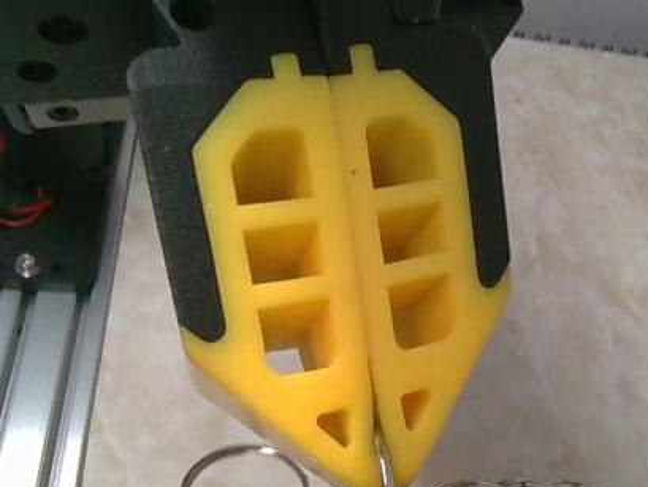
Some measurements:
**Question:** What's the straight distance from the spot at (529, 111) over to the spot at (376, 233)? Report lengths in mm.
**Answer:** Just about 541 millimeters.

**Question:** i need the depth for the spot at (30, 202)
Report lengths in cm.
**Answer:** That's 41.3 centimeters.

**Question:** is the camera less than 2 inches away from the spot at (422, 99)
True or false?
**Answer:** False.

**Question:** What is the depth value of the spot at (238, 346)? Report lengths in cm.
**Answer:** I'd say 8.6 centimeters.

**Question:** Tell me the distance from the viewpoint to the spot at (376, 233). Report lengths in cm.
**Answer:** Close to 9.1 centimeters.

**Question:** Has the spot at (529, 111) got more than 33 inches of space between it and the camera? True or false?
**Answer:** False.

